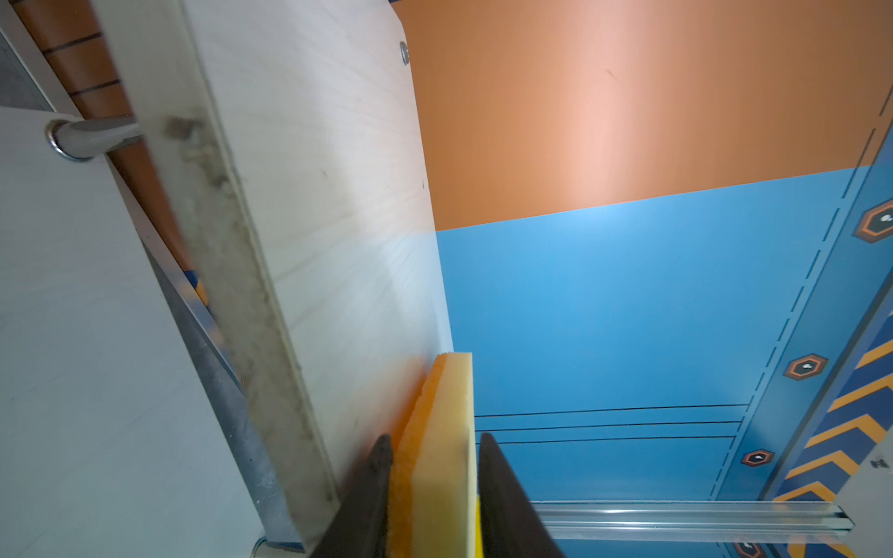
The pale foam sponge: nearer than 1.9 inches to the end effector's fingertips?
Yes

